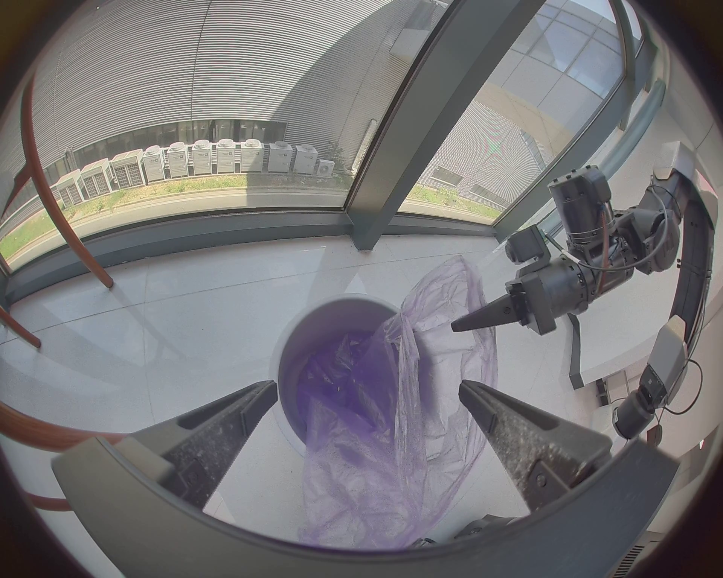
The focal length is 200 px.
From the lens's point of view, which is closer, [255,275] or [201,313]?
[201,313]

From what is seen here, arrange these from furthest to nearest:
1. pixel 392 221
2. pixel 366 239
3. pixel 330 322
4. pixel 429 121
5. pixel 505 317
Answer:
pixel 392 221 → pixel 366 239 → pixel 429 121 → pixel 330 322 → pixel 505 317

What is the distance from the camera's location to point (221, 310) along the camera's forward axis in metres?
0.401

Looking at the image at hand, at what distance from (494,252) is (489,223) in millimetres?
312

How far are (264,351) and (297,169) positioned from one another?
0.489m

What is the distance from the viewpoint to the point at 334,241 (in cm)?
66.0

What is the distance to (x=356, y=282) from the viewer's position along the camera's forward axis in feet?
1.987

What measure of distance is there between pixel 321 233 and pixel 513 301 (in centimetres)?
58.7

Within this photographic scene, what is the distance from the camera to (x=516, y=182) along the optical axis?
3.342 feet

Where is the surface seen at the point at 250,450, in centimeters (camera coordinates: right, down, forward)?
(-21.7, 31.3, 28.3)

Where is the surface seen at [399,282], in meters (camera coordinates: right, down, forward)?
(0.133, -0.024, 0.684)

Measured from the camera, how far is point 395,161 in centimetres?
45.7

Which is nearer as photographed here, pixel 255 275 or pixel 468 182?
pixel 255 275

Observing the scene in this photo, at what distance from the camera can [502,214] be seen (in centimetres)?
137.0

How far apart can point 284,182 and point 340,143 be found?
0.643ft

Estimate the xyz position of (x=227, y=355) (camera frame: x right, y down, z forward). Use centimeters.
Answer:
(-28.9, 14.1, 36.0)

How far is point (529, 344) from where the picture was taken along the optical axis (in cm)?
88.2

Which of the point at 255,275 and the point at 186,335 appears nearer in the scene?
the point at 186,335

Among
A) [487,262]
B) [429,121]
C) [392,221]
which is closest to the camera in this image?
[429,121]

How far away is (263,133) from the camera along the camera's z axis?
35.8 centimetres

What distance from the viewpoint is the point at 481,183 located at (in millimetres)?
910

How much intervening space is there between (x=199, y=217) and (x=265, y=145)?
27.3cm

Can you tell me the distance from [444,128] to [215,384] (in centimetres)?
75.7
